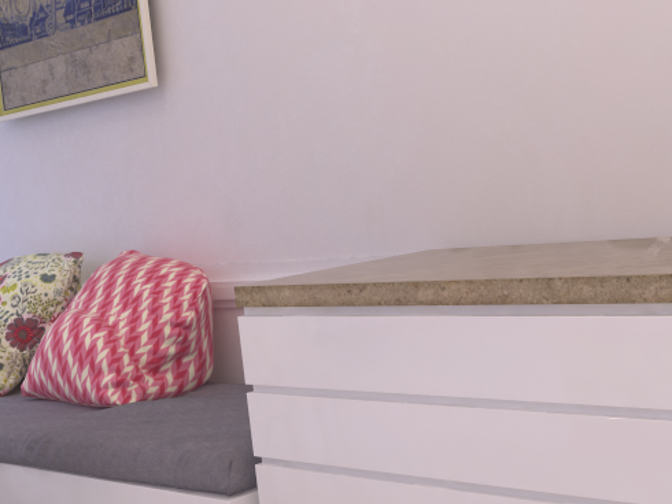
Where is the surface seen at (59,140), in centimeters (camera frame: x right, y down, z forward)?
(-98, -39, 425)

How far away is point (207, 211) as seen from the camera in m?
3.73

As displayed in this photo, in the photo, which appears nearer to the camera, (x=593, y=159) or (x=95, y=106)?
(x=593, y=159)

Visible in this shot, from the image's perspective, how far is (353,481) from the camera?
7.95ft

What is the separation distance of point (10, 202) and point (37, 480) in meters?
1.63

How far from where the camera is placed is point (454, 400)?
224 centimetres

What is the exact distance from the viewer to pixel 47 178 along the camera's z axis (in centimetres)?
433

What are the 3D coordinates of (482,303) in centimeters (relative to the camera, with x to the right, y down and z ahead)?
(25, 9, 214)

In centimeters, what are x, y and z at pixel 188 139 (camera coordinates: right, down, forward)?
(-46, -35, 375)

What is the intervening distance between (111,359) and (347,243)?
73cm

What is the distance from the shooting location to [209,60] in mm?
3636

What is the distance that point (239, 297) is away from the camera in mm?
2595

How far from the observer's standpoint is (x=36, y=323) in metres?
3.94

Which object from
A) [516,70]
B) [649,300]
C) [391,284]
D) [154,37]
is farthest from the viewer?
[154,37]

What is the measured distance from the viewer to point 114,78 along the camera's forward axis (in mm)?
3874

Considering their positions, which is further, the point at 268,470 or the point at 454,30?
the point at 454,30

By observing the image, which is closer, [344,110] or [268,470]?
[268,470]

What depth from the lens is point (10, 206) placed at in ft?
14.9

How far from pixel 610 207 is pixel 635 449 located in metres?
0.89

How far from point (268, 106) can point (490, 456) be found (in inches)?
62.7

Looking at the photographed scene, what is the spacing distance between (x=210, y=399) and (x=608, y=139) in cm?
130

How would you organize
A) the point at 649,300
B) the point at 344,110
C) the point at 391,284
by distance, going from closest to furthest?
the point at 649,300 < the point at 391,284 < the point at 344,110

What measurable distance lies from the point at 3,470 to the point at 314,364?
4.11ft
